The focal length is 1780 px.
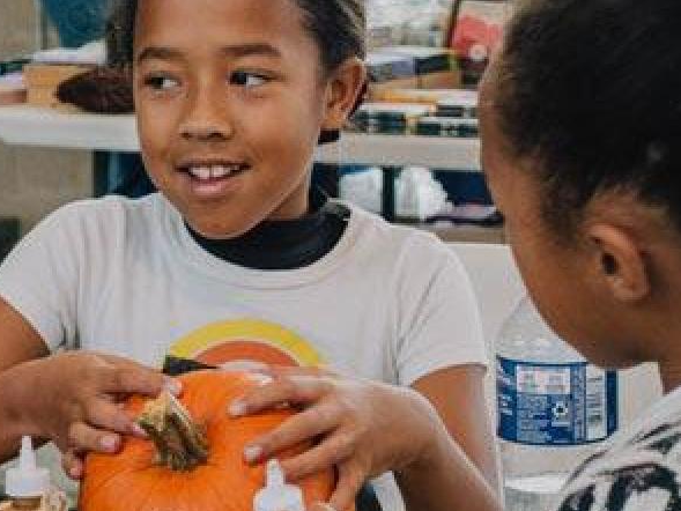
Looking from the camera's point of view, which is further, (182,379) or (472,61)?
(472,61)

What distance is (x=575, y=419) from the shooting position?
143 centimetres

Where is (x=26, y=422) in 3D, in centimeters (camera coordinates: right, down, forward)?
(-24, 13, 135)

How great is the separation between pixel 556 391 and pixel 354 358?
0.67ft

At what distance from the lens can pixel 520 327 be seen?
1.70 meters

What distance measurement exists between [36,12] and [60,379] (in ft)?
13.6

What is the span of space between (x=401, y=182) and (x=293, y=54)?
3115mm

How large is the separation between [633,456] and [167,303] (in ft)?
2.68

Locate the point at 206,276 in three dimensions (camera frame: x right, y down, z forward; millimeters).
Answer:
(-118, 19, 1562)

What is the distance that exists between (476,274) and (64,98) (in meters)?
2.38

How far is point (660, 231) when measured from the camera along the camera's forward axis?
2.74 ft

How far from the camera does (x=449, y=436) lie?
136 cm

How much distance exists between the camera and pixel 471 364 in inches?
60.0

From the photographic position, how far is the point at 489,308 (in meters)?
1.73

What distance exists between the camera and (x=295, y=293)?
5.06 ft

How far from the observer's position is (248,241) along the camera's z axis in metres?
1.57

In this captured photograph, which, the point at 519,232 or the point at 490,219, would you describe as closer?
the point at 519,232

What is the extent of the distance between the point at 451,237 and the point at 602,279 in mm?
2697

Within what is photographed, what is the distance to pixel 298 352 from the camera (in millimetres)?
1515

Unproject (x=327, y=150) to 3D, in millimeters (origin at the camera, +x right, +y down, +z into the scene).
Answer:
(-18, -148, 2514)

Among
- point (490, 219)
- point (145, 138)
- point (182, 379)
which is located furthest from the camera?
point (490, 219)

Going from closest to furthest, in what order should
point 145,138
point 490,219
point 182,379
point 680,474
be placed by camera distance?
point 680,474 < point 182,379 < point 145,138 < point 490,219

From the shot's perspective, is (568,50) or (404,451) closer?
(568,50)
